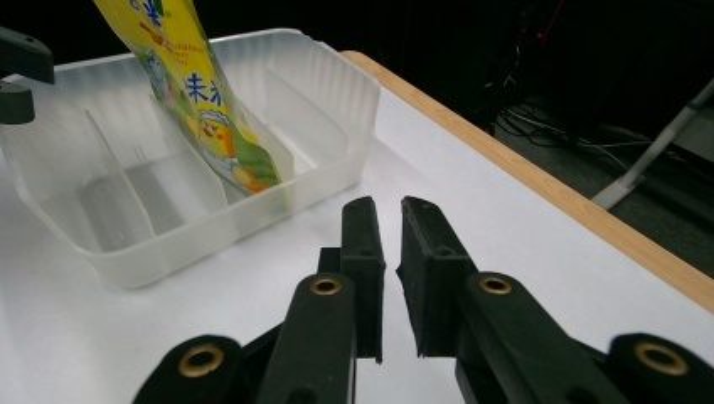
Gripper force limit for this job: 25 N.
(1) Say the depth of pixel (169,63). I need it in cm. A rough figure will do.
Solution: 22cm.
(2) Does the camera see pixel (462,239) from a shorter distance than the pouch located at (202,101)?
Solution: No.
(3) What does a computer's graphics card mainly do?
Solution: It mainly renders the images that are sent to the display.
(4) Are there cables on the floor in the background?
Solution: Yes, there are.
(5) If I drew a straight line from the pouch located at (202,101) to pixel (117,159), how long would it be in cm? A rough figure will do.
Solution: 13cm.
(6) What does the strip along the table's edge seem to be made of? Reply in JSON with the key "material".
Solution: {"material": "wood"}
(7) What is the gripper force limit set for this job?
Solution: The gripper force limit is 25 N.
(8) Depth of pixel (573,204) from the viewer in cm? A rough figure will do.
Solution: 39cm.
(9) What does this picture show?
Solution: A black robot gripper points across a white-topped table towards a clear divided bin with a yellow printed packet in it.
